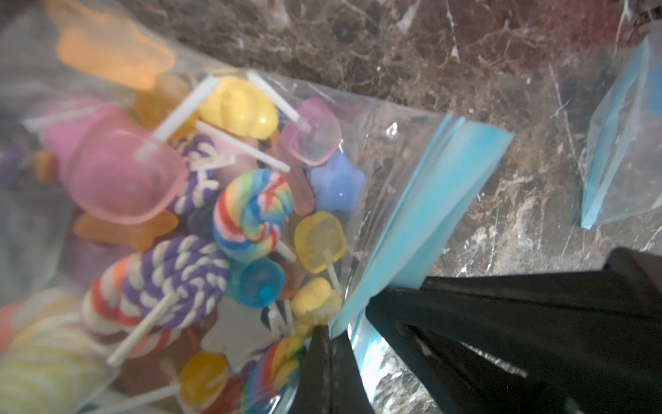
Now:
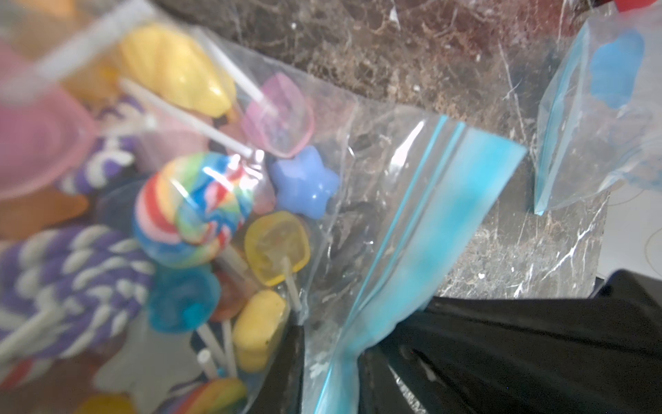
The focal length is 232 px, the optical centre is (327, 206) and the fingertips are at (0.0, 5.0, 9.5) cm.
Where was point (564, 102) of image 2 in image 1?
[619, 117]
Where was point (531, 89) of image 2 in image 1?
[582, 106]
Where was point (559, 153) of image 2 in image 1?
[611, 167]
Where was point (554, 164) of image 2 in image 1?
[605, 178]
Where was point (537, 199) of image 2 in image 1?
[585, 213]
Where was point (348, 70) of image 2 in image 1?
[416, 100]
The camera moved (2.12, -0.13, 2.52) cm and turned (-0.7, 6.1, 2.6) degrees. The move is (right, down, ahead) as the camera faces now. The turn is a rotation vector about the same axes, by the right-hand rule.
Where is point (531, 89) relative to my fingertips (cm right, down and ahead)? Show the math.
Same point in image 1: (582, 106)
Lens distortion: small, but non-square pixels can throw off triangulation
Estimated depth ≈ 18.5 cm
Right of the camera ≈ 16.3 cm
Down from the camera ≈ -8.8 cm
From the fingertips = (right, down, depth) − fingertips = (16.3, -8.8, 18.5) − (0.0, 5.0, 9.5) = (16.3, -13.8, 9.0) cm
Between the fingers? no
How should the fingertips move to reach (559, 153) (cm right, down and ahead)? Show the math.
Same point in image 1: (611, 167)
Lens distortion: small
With the camera's turn undone = (611, 167) rotated by (0.7, -6.1, -2.6) degrees = (555, 158)
Disparity in y = 158 − 153 = 5 px, too small to triangulate
Estimated depth ≈ 21.2 cm
Right of the camera ≈ 21.2 cm
Down from the camera ≈ -4.6 cm
From the fingertips = (right, down, depth) − fingertips = (21.2, -4.6, 21.2) − (0.0, 5.0, 9.5) = (21.2, -9.6, 11.7) cm
Between the fingers? no
